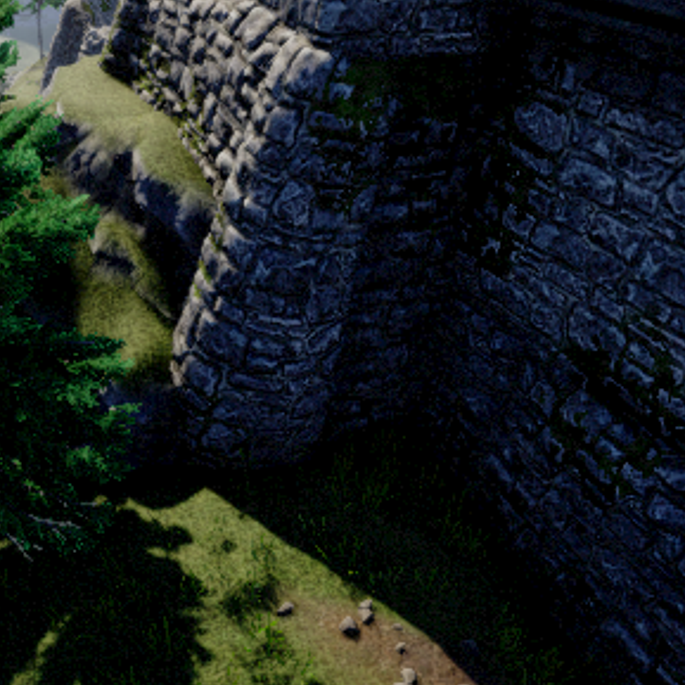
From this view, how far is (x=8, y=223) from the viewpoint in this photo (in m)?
8.28

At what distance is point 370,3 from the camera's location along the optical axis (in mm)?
13017

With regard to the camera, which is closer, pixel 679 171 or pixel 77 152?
pixel 679 171

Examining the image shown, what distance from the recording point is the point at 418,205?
15.4 metres

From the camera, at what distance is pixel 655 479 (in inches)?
522

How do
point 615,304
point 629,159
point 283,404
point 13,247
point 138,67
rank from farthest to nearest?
point 138,67
point 283,404
point 615,304
point 629,159
point 13,247

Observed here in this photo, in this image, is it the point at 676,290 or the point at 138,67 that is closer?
the point at 676,290

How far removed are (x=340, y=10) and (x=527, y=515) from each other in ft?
32.0

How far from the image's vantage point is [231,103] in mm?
15077

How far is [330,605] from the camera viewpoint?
12649 millimetres

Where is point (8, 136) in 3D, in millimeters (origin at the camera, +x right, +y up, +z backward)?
(-3696, 2289, -7752)

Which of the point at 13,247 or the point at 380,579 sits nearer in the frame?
the point at 13,247

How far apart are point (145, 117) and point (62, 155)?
253cm

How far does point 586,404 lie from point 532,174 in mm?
4161

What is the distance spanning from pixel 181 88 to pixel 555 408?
10562 mm

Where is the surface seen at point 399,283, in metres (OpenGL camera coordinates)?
(0.99, 1.23, -15.99)

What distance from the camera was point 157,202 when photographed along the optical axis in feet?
51.5

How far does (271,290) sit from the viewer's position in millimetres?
13861

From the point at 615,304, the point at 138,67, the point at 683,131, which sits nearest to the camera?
the point at 683,131

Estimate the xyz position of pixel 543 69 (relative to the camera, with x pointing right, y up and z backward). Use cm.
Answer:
(325, 467, -1377)

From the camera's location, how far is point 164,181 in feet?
51.4

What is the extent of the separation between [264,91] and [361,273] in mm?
3967

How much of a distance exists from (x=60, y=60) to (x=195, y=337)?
39649 mm
